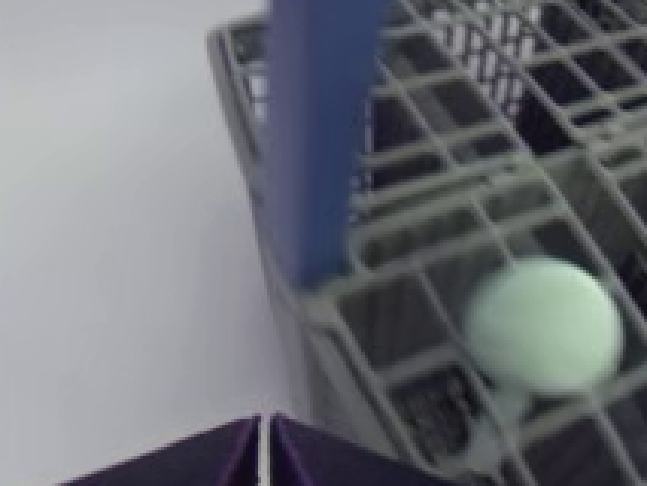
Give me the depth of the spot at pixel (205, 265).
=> Approx. 0.278 metres
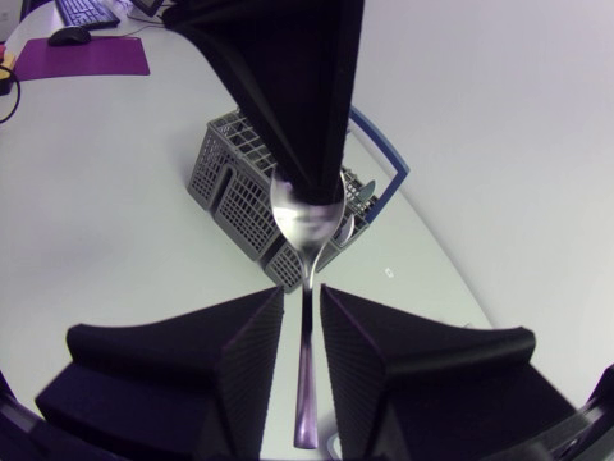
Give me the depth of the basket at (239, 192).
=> Approx. 0.341 metres
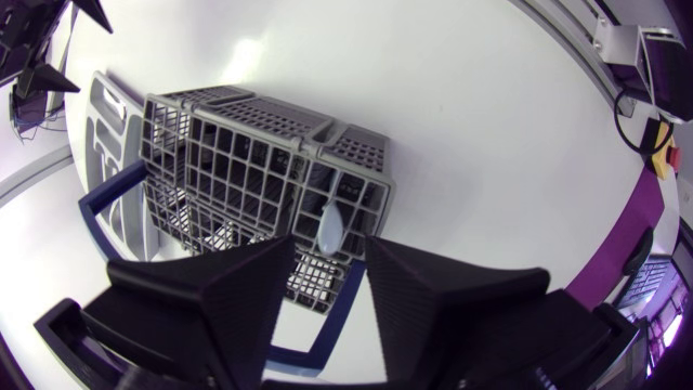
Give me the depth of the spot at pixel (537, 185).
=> Approx. 0.224 metres
